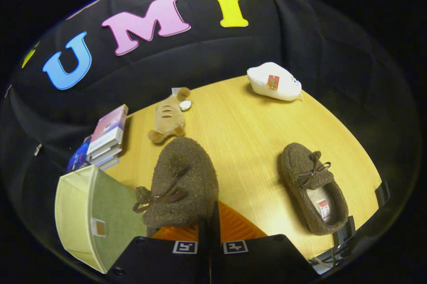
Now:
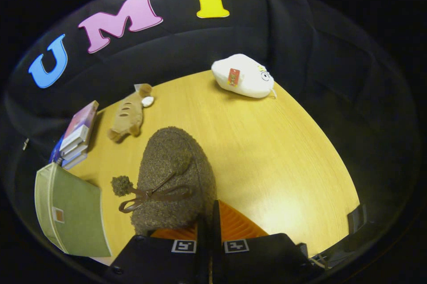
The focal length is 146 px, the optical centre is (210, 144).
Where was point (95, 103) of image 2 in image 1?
[124, 106]
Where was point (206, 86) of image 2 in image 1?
[241, 90]
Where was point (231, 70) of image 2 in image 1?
[270, 76]
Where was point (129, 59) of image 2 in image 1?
[159, 64]
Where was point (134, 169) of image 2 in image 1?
hidden
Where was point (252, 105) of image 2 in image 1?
[286, 107]
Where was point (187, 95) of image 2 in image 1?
[223, 100]
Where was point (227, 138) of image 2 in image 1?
[274, 134]
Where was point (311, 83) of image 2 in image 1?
[324, 87]
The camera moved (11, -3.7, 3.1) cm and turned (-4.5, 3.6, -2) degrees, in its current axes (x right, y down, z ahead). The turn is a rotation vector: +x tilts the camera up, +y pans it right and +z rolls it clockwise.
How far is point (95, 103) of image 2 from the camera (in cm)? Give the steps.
In image 1: (124, 106)
Lens distortion: too large to triangulate
Estimated depth: about 46.7 cm
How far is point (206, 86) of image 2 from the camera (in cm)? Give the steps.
In image 1: (241, 90)
Lens distortion: too large to triangulate
Estimated depth: about 52.1 cm
